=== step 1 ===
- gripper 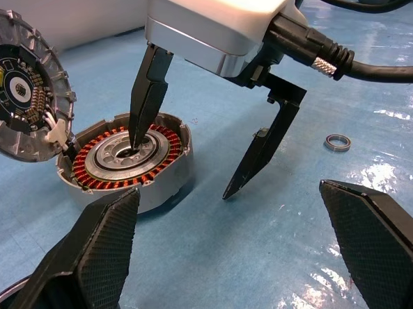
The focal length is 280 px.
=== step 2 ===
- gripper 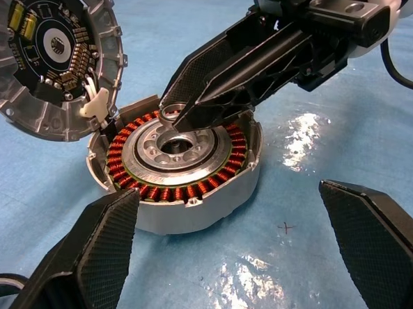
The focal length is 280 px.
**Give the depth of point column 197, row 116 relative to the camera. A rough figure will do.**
Close to 128mm.

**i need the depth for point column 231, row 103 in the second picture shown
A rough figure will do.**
I'd estimate 122mm.

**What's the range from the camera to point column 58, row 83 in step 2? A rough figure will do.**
It's about 131mm away.

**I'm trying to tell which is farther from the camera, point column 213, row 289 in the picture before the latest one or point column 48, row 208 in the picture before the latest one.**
I think point column 48, row 208 in the picture before the latest one.

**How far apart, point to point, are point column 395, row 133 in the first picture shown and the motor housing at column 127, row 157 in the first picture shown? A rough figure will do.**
About 255mm apart.

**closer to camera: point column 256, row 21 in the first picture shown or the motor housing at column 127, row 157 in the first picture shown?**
Point column 256, row 21 in the first picture shown is closest.

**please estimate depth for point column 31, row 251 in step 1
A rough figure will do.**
About 191mm from the camera.

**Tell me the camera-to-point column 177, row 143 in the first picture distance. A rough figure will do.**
That's 212mm.

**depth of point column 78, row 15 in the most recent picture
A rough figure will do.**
I'd estimate 138mm.

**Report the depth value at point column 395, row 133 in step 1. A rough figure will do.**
I'd say 268mm.

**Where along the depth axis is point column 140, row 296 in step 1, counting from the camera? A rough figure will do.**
It's about 159mm away.

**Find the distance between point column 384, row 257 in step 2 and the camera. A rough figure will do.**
I'd estimate 68mm.

